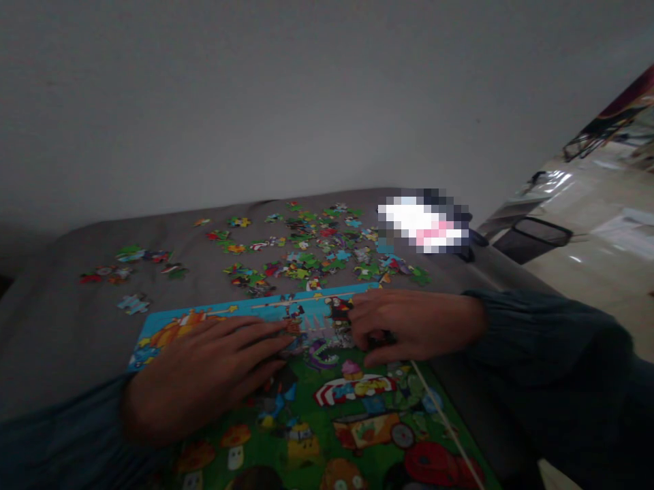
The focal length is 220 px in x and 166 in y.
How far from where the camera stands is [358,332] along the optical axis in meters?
0.220

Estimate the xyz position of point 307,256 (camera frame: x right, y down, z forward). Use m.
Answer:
(-0.031, 0.024, 0.341)

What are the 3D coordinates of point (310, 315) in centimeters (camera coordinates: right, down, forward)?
(-2.1, 11.6, 26.8)

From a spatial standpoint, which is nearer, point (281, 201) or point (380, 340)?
point (380, 340)

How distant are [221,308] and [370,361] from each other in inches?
7.45

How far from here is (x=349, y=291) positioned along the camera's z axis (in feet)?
0.971

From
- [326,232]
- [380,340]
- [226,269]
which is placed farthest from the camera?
[326,232]

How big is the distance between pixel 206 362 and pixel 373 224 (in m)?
0.354

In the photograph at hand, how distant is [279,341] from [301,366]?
0.155 ft

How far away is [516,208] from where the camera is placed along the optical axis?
119.5cm

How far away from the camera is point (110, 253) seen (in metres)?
0.314

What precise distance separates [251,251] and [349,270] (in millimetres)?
159

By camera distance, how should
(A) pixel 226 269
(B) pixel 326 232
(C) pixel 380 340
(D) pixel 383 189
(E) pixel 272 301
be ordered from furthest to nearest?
(D) pixel 383 189, (B) pixel 326 232, (A) pixel 226 269, (E) pixel 272 301, (C) pixel 380 340

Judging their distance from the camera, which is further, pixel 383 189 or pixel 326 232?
pixel 383 189

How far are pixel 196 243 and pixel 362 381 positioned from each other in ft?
1.087

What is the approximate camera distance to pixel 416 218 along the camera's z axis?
500mm

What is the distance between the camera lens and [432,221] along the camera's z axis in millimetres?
490

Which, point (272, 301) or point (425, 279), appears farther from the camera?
point (425, 279)

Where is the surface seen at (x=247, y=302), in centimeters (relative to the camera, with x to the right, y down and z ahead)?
(-10.4, 9.9, 27.7)

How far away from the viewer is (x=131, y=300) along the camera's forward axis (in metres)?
0.265

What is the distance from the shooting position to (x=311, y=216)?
16.57 inches

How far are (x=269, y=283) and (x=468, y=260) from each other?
0.313 m

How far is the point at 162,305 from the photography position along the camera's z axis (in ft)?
0.869
